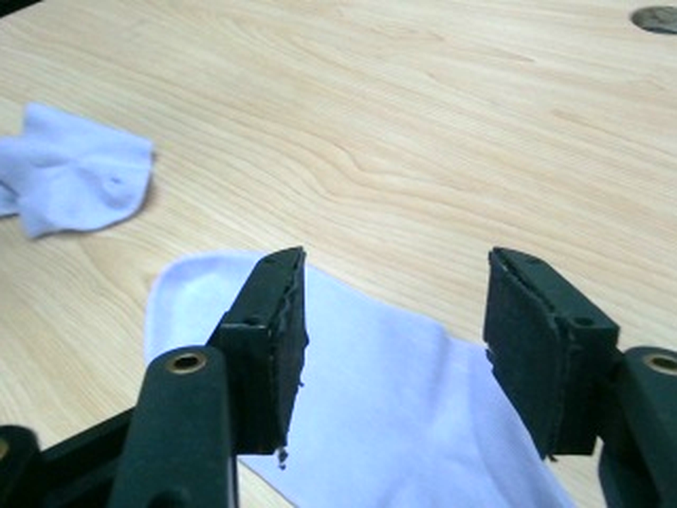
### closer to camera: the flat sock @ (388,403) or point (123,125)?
The flat sock @ (388,403)

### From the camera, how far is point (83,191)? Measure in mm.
265mm

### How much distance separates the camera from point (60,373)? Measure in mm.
198mm

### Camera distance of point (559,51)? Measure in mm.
323mm

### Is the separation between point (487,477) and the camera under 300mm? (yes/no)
Yes

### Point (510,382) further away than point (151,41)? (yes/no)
No

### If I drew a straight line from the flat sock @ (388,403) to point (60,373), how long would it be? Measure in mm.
138mm

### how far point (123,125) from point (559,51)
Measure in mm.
312mm

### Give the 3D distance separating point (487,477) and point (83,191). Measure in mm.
250mm

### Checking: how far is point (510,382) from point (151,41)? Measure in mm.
427mm

